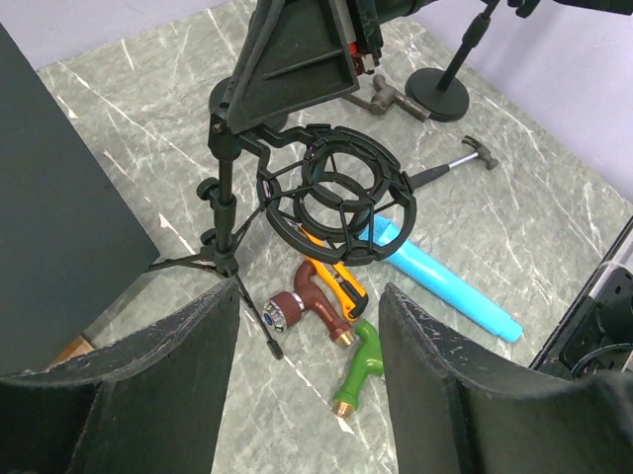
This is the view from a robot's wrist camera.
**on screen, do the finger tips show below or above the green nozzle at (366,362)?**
above

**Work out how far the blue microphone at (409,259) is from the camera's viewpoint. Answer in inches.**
20.2

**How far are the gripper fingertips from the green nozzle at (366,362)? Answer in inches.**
12.9

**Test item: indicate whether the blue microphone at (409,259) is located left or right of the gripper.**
right

